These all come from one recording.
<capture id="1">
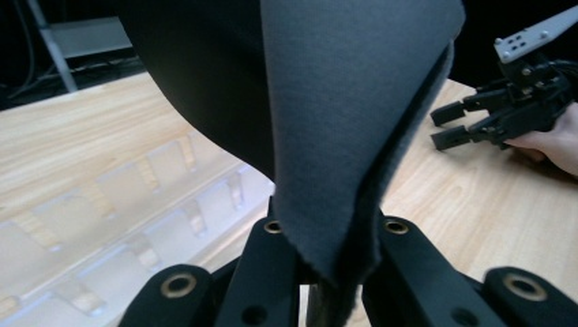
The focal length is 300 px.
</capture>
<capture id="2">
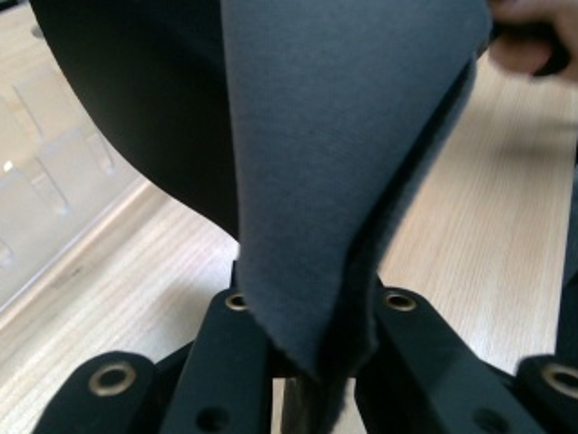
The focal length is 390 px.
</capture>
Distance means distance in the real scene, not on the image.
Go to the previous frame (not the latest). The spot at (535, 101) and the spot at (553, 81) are 2.4 centimeters apart.
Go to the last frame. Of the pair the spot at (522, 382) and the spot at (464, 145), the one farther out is the spot at (464, 145).
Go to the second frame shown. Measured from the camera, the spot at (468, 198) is 26.3 centimeters away.
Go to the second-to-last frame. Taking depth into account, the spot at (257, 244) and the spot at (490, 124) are 36.7 centimeters apart.
